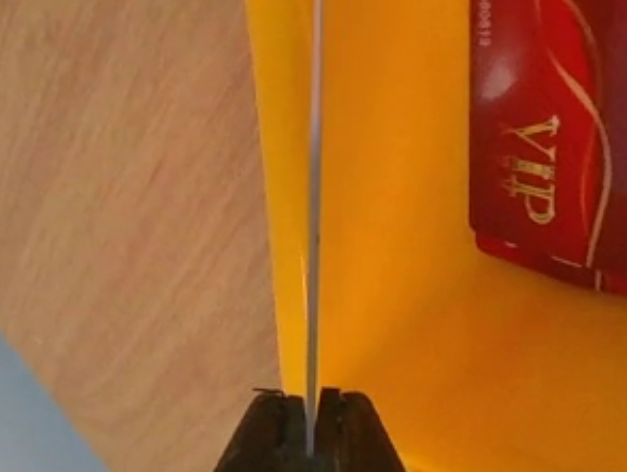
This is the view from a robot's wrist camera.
Need the farther of point (357, 408) and point (613, 334) from the camera. Answer in JSON.
Answer:
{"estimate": "point (613, 334)"}
what is distance of point (126, 278) to the camera
(in inches) Answer in JSON.
Answer:
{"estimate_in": 14.0}
Tell me the distance from the camera to point (423, 312). (in inches) Answer in JSON.
Answer:
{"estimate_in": 8.2}
Determine whether point (56, 468) is positioned at a distance of less than 45 inches from the camera. Answer in JSON.
Answer:
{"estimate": true}
I need to know if point (487, 406) is closer than 10 inches to the camera. Answer in JSON.
Answer:
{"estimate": true}
